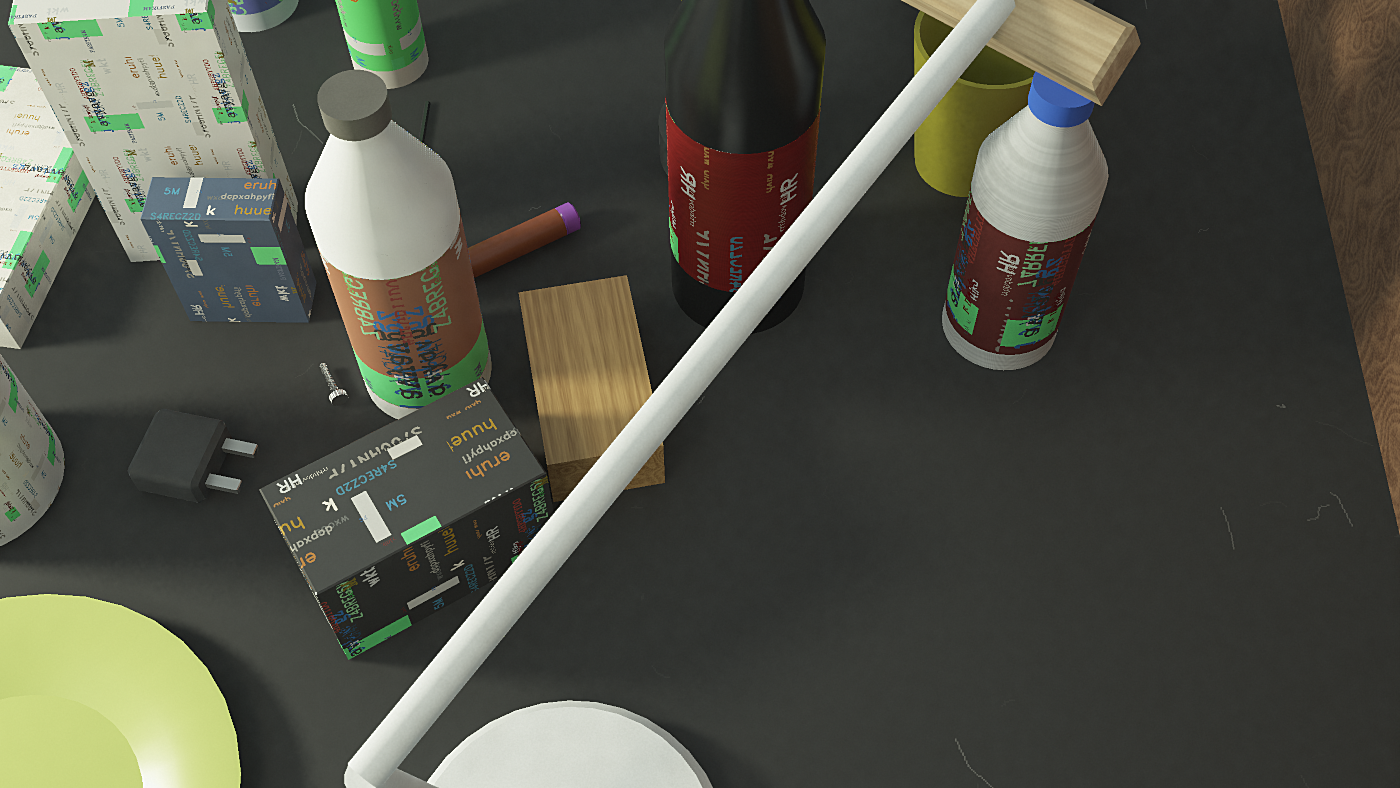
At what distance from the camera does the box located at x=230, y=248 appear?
0.799 m

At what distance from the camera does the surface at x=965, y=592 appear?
0.764 m

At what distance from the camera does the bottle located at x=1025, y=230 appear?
0.736 m

